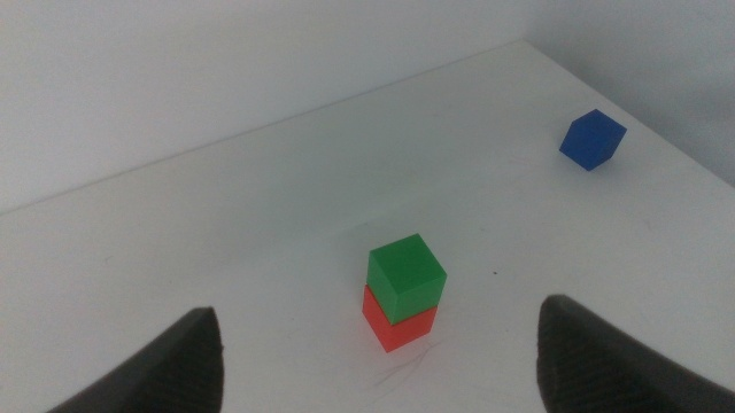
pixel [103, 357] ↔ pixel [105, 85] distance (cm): 28.8
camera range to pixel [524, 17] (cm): 88.9
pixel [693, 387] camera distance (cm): 7.8
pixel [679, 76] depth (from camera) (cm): 79.8
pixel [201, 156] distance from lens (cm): 69.6
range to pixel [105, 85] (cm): 57.1
